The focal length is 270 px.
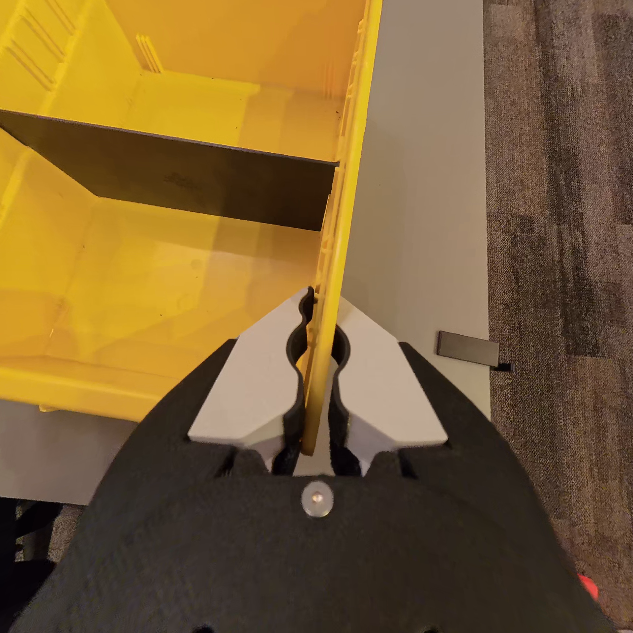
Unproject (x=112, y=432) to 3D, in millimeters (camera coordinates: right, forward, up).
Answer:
(-142, 185, -81)

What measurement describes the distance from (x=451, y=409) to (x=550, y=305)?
114.4 centimetres

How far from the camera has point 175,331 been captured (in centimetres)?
19.2

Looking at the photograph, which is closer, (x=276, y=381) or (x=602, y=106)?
(x=276, y=381)

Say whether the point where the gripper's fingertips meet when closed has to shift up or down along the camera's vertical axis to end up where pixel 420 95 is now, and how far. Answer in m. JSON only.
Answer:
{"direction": "up", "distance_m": 0.184}

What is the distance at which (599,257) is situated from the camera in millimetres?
949

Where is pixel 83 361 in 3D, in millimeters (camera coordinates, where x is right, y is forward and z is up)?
(-165, 188, -32)

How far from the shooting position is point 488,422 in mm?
68

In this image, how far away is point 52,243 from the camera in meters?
0.184

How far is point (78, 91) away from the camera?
18.8 centimetres

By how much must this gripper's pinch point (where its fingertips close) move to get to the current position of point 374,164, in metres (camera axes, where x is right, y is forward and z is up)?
(0.049, 0.074, 0.115)

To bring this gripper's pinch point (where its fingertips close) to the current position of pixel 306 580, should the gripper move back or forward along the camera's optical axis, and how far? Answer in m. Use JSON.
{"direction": "back", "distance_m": 0.112}

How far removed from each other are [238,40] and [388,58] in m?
0.136

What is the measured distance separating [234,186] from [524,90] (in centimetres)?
151.8

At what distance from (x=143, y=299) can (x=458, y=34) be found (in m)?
0.371

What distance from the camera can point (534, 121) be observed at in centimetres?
104.7

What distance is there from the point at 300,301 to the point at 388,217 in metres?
0.141

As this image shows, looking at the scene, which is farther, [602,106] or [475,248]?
[602,106]

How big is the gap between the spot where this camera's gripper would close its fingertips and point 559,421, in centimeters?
110.4

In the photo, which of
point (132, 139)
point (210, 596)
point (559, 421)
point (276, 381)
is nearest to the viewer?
point (210, 596)

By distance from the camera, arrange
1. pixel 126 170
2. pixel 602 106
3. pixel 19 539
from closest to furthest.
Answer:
pixel 126 170 → pixel 19 539 → pixel 602 106

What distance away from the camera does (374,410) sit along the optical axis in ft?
0.232

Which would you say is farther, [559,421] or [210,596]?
[559,421]

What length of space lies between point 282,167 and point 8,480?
0.271 meters

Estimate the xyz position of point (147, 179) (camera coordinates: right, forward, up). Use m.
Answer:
(-0.112, 0.176, 0.091)

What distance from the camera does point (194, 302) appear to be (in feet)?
0.643

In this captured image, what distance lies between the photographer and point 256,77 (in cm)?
22.8
